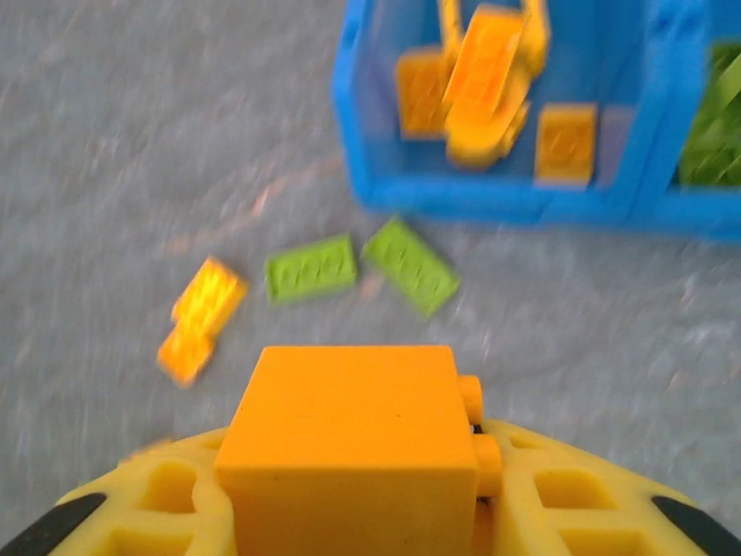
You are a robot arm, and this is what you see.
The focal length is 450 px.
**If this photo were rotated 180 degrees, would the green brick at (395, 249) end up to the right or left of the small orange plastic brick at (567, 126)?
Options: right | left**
right

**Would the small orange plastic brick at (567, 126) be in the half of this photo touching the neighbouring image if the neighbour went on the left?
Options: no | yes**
no

